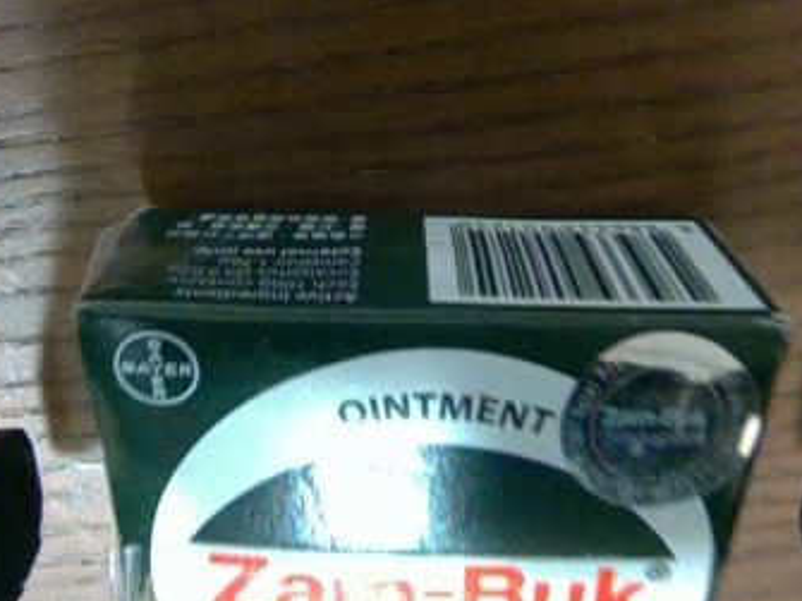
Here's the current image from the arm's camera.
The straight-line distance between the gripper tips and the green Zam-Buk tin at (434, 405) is 3.2 centimetres.
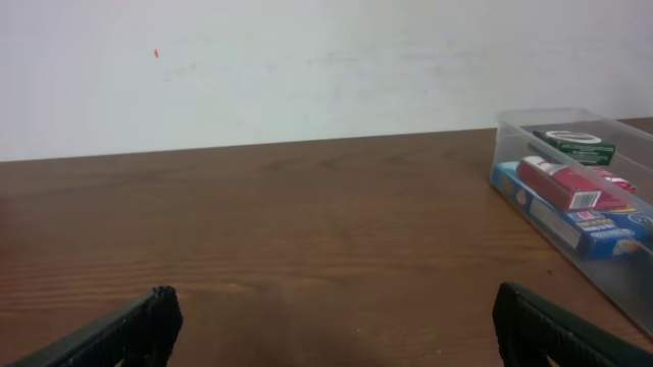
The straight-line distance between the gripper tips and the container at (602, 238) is 32.2 centimetres.
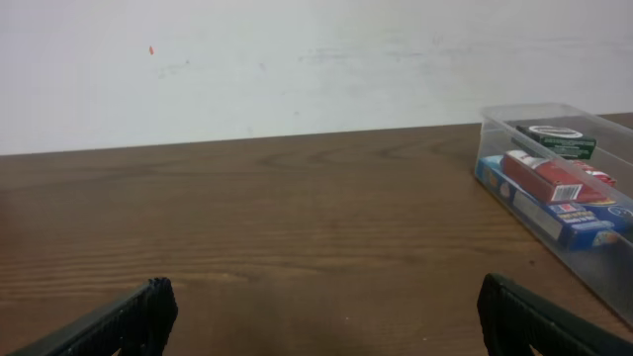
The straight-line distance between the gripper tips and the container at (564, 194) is 36.4 centimetres.
